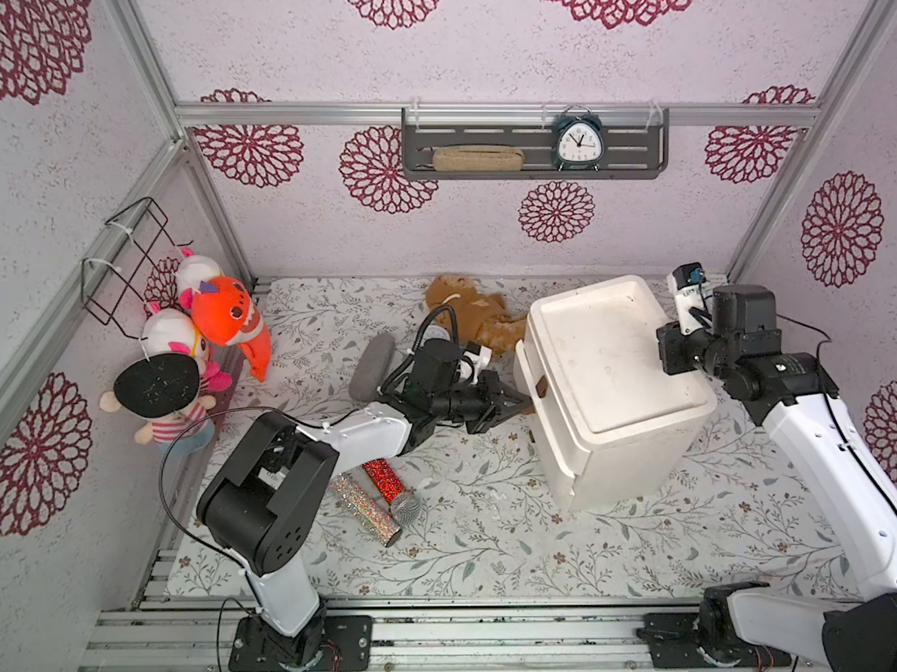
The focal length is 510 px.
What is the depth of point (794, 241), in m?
1.068
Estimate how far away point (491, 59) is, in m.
0.887
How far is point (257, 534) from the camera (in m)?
0.468
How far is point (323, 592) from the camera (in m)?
0.808
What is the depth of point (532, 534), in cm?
86.1
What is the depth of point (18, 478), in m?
0.644
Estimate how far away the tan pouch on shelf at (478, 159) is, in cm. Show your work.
Real span: about 16.6 cm
Opposite edges: (431, 159), (525, 159)
Span in pixels = 525 - 431 = 94 px
Depth = focal length * real span / span in pixels = 510 * 16.6 / 94 = 90.1 cm
